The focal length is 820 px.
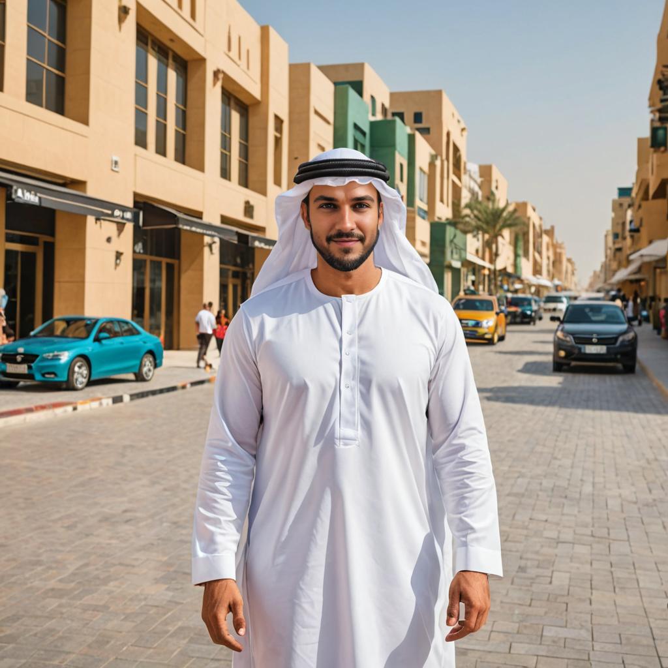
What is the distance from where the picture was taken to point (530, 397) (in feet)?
49.6

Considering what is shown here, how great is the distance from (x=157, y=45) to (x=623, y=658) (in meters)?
24.5

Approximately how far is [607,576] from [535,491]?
2329 millimetres

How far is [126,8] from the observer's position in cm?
2120

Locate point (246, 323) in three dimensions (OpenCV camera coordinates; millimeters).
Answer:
(-257, -32, 2416)

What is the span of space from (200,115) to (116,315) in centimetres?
908

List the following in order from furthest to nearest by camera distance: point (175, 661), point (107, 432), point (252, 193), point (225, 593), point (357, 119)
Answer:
1. point (357, 119)
2. point (252, 193)
3. point (107, 432)
4. point (175, 661)
5. point (225, 593)

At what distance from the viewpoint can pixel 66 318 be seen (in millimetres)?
16797

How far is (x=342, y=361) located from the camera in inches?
90.7

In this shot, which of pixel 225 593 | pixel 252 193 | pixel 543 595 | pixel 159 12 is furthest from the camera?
pixel 252 193

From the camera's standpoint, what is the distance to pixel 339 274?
2.46m

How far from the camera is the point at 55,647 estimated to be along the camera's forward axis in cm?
399

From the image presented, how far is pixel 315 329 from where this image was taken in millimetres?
2367

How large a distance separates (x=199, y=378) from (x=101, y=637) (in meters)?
14.3

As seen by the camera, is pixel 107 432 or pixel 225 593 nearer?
pixel 225 593

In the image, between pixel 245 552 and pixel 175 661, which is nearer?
pixel 245 552

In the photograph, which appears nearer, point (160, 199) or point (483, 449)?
point (483, 449)

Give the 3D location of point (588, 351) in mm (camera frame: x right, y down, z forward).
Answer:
(6096, 414, 19734)

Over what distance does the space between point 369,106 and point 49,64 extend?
35.9 m

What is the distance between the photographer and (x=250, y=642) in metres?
2.34

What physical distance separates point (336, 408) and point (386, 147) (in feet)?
168

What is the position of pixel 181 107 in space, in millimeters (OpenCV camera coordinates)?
(-4985, -7366, 26875)

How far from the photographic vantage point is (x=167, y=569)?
519cm
